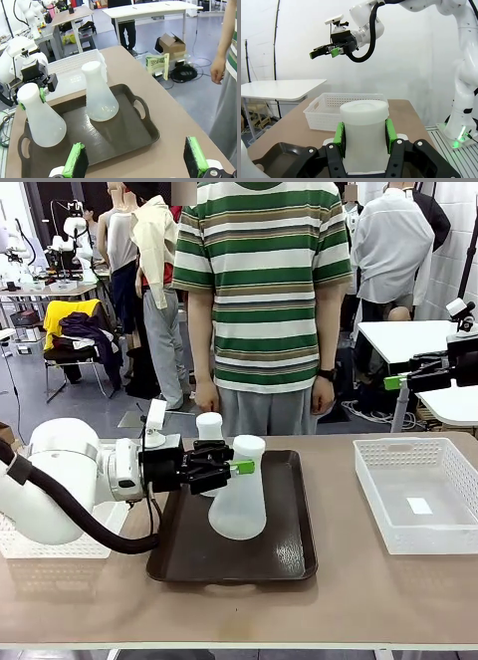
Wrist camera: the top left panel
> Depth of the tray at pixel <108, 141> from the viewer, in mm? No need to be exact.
Roughly 462 mm from the viewpoint.
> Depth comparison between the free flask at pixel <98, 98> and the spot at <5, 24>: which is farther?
Probably the spot at <5, 24>.
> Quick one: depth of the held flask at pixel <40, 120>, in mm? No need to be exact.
The held flask at pixel <40, 120> sits about 379 mm away.
